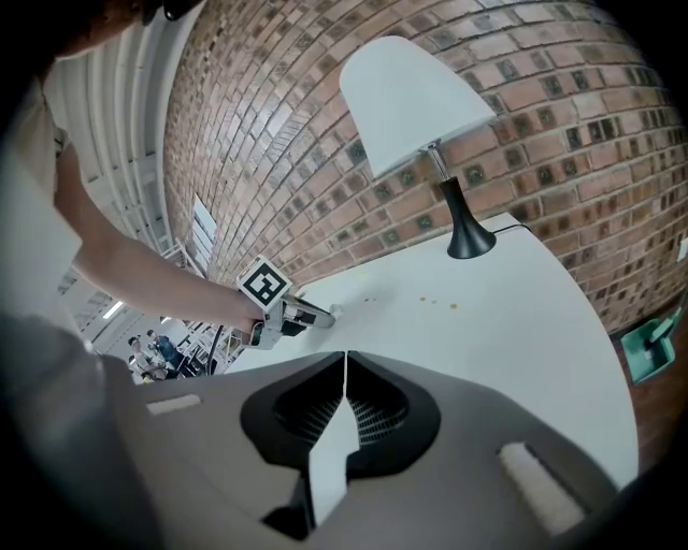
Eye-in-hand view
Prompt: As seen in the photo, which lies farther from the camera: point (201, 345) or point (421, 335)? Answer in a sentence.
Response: Point (201, 345), it's more distant.

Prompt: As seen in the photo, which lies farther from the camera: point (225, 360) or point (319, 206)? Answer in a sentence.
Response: Point (225, 360), it's more distant.

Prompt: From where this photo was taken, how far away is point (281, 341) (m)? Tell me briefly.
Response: Depth: 0.423 m.

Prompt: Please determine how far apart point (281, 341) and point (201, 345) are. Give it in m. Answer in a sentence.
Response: I get 2.110 m.

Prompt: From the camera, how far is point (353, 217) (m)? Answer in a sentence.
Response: It's roughly 0.469 m from the lens.

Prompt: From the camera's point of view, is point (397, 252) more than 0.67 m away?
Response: No

